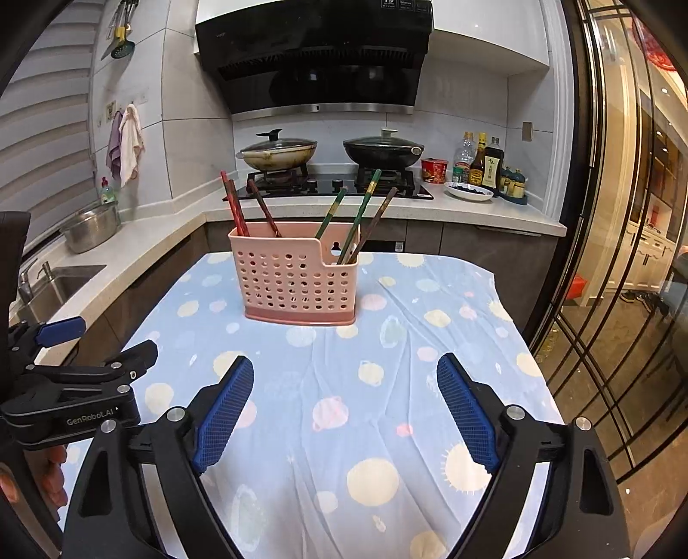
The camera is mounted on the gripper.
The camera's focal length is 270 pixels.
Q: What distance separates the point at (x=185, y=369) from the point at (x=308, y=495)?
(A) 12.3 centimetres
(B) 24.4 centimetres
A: B
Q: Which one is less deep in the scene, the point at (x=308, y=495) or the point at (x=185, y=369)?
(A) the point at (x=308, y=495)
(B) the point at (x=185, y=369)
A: A
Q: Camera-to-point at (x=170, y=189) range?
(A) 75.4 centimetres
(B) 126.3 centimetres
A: A
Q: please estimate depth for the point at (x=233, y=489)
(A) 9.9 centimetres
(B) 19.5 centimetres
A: B
